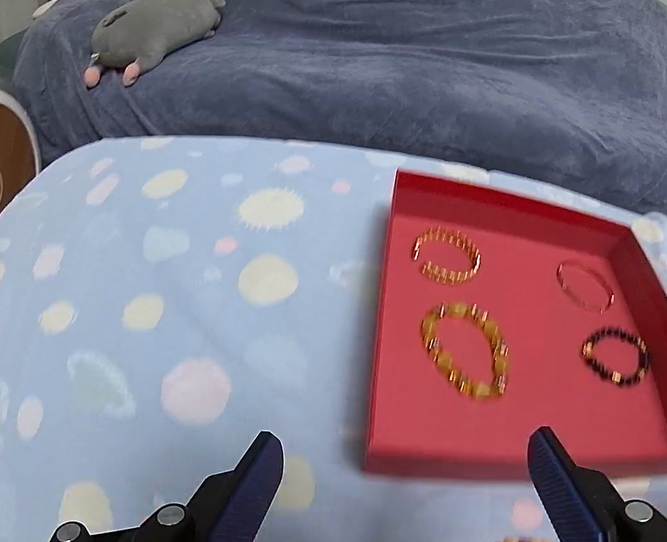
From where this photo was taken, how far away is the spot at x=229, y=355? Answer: 25.1 cm
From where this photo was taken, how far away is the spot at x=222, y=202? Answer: 37.2 cm
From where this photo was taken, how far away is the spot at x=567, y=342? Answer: 26.4 cm
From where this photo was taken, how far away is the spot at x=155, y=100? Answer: 82.3 cm
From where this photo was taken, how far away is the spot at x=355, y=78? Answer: 79.9 cm
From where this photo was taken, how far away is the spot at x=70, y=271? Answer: 30.4 cm
